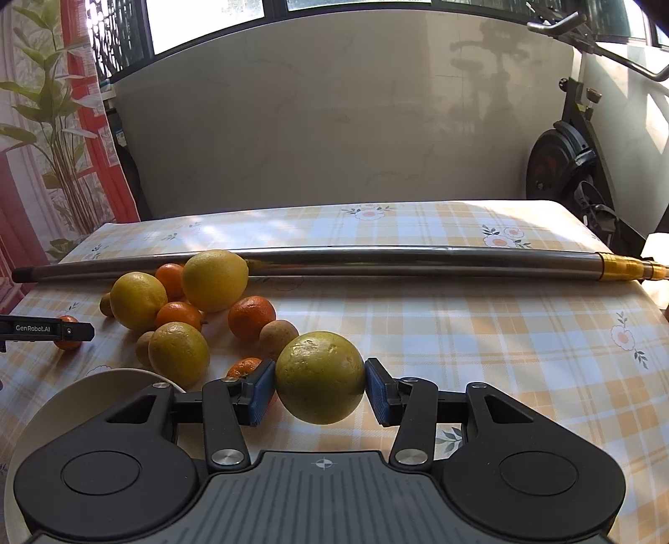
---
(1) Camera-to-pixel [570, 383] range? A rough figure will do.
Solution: ~16 centimetres
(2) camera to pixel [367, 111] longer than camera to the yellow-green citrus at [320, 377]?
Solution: yes
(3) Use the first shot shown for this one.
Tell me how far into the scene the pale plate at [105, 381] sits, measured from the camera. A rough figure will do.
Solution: ~19 centimetres
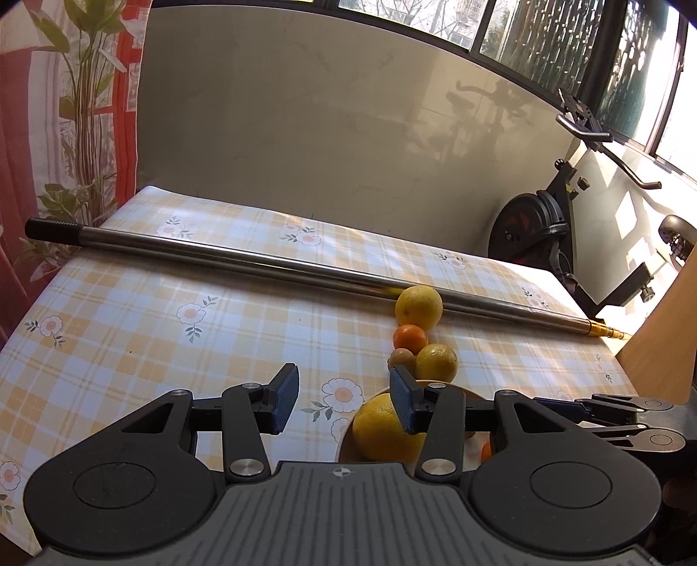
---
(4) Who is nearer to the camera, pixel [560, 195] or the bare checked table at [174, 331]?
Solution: the bare checked table at [174, 331]
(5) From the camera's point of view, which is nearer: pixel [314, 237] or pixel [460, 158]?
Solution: pixel [314, 237]
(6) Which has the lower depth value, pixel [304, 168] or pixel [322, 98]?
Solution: pixel [322, 98]
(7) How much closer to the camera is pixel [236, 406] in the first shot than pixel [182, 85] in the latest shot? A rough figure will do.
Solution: 103 centimetres
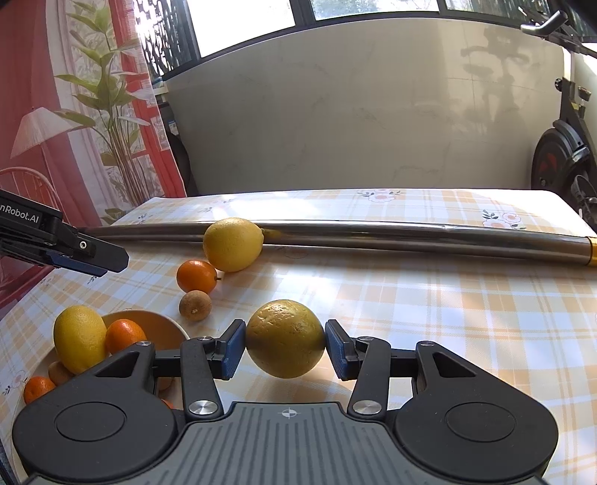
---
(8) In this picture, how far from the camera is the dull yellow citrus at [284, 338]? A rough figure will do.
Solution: ~13 centimetres
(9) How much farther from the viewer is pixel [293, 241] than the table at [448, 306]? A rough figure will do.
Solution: ~11 centimetres
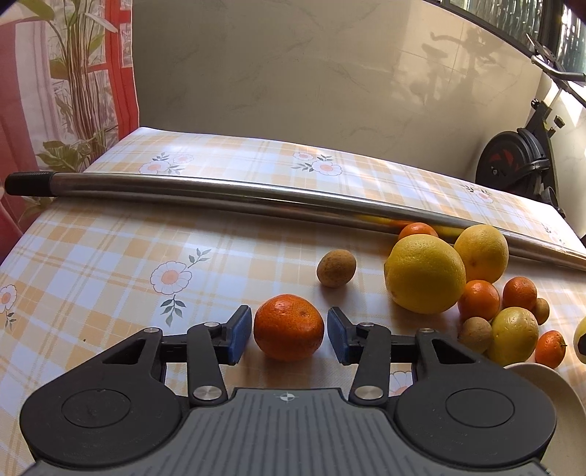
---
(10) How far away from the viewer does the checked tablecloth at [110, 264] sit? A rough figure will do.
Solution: ~19 centimetres
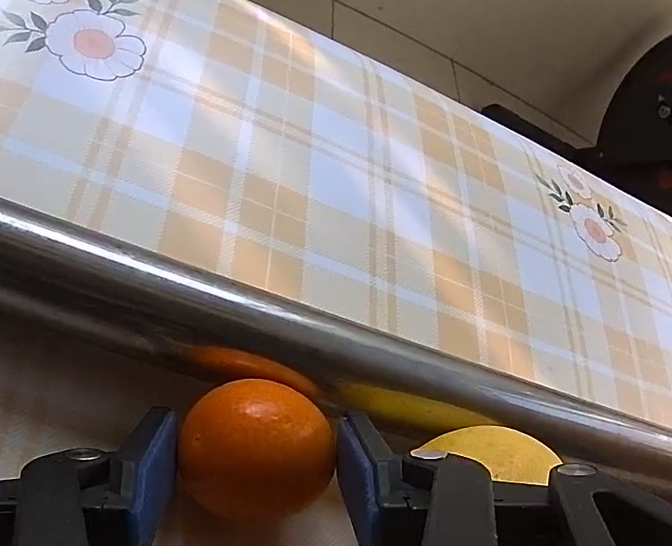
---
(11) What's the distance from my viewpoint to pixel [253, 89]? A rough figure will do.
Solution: ~27 centimetres
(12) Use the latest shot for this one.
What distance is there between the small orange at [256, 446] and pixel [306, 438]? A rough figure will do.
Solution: ~1 centimetre
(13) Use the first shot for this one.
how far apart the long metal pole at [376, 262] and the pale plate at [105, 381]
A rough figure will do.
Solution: ~25 centimetres
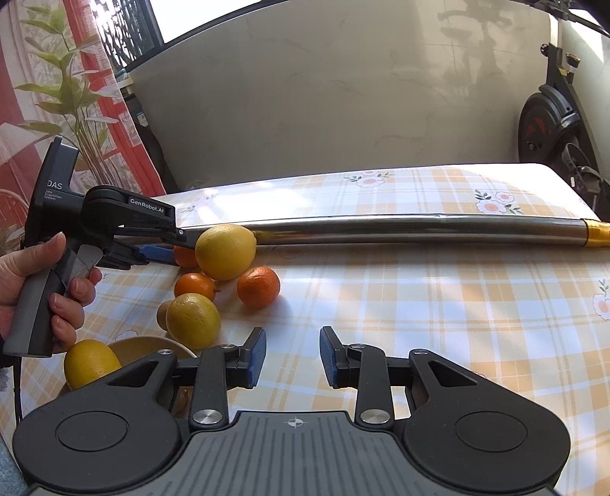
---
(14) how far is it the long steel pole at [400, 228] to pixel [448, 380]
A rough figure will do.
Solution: ~20 centimetres
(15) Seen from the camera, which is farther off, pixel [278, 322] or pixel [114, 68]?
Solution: pixel [114, 68]
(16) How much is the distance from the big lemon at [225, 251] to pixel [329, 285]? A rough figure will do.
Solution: ~10 centimetres
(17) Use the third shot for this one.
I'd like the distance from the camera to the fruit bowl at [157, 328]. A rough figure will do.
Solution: ~21 centimetres
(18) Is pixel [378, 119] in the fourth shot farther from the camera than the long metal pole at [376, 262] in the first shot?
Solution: yes
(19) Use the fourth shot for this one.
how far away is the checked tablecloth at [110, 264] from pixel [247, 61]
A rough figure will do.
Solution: ~125 centimetres
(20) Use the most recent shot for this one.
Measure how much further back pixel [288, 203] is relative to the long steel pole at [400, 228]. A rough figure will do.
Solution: ~14 centimetres
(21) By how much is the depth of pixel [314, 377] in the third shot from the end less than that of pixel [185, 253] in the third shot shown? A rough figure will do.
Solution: 21 centimetres
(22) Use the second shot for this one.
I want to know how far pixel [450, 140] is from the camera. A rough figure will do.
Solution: ~135 centimetres
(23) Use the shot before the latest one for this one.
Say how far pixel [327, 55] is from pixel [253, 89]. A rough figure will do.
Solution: ~6 centimetres
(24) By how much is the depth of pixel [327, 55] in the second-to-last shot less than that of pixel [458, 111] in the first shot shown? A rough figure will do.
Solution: 76 centimetres
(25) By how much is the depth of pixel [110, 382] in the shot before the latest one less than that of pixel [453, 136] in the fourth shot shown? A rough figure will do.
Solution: 103 centimetres
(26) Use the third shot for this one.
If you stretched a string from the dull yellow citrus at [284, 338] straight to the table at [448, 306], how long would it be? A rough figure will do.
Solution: ~14 centimetres
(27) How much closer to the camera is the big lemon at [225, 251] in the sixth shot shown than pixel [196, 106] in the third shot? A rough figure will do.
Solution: 121 centimetres
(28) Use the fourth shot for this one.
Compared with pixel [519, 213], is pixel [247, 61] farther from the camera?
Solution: yes
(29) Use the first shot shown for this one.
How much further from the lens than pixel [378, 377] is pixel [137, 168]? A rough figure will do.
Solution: ~136 centimetres
